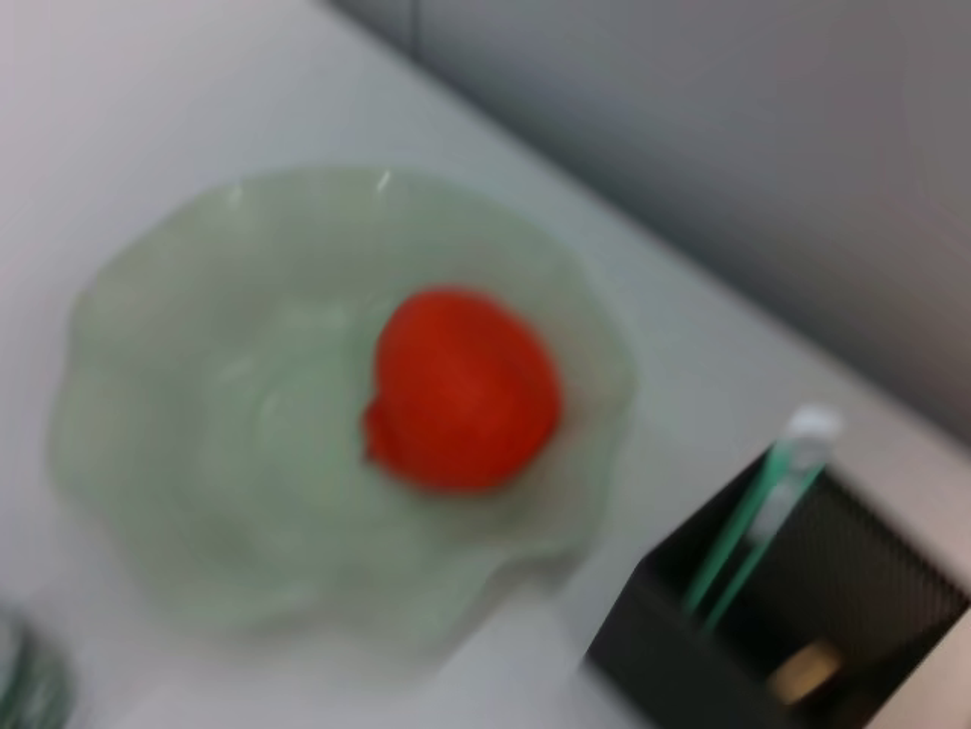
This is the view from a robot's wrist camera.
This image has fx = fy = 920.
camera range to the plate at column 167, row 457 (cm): 36.6
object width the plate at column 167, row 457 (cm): 20.8
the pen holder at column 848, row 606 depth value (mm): 317
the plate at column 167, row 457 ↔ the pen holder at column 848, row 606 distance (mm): 259
